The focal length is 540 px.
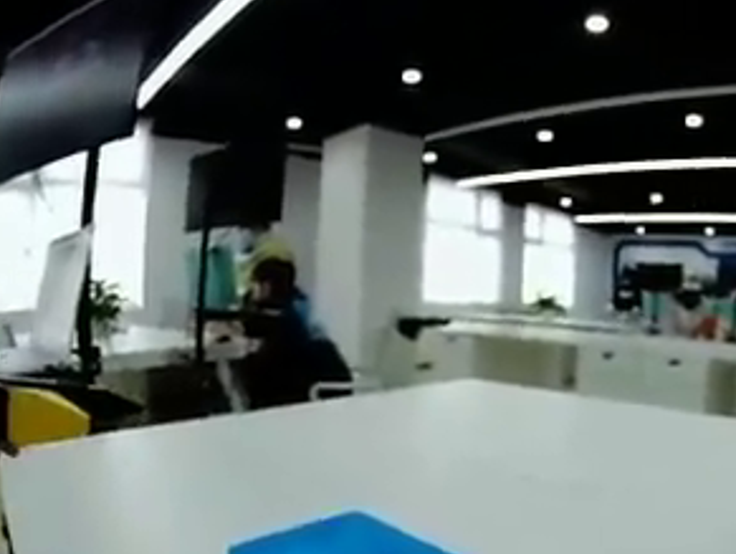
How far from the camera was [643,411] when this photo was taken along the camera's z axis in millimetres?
988

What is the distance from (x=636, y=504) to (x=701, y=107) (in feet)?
13.131

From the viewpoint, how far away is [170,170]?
14.465 feet

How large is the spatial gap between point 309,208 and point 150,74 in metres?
2.221

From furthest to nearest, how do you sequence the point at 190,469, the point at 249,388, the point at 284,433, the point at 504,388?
1. the point at 249,388
2. the point at 504,388
3. the point at 284,433
4. the point at 190,469

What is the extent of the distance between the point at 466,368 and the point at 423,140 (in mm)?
2175

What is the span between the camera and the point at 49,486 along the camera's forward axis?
555 mm

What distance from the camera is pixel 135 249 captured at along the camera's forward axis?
4.177m

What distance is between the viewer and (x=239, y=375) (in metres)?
2.557

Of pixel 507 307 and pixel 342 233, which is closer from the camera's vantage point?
pixel 342 233

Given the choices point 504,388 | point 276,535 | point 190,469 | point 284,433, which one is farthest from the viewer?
point 504,388

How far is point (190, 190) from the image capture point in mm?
2236

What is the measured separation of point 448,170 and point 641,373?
10.521 ft

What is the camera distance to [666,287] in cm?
451.1

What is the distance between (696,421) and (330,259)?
369.0 cm

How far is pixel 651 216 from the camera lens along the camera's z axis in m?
4.779

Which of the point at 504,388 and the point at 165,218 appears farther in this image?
the point at 165,218

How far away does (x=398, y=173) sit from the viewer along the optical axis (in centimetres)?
436.7

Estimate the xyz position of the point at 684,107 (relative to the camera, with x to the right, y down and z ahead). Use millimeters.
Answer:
(2342, -1428, 3502)

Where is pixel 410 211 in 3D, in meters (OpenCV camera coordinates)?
(0.345, -0.548, 4.446)

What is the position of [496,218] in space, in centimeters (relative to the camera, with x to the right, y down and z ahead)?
(122.9, -57.9, 508.1)

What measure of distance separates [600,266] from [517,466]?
4893mm

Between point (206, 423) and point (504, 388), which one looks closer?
point (206, 423)
